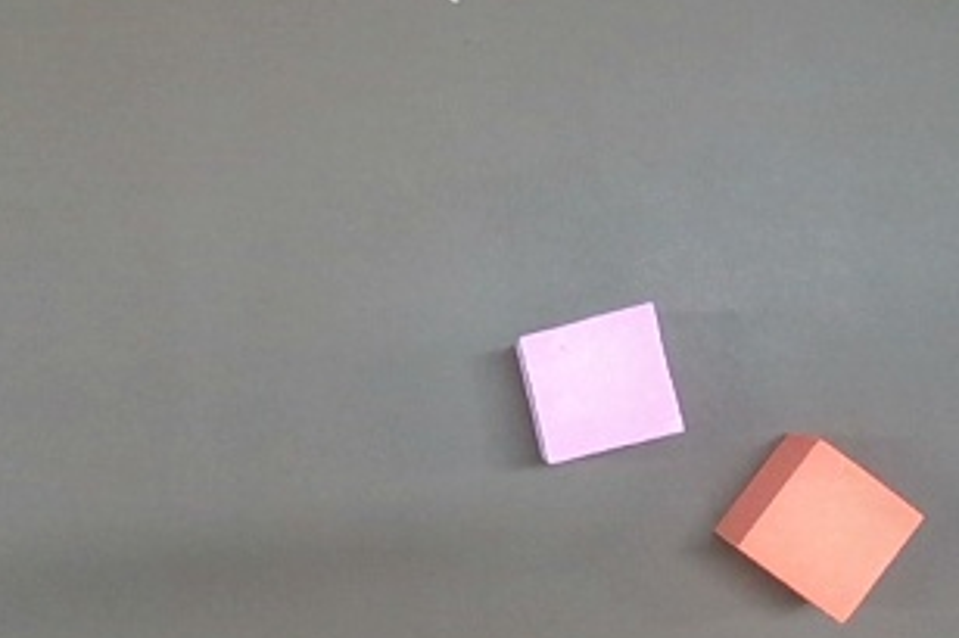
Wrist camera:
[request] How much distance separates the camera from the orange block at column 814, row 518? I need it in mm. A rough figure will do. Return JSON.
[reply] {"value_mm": 540}
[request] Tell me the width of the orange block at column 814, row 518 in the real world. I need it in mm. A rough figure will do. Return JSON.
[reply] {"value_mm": 69}
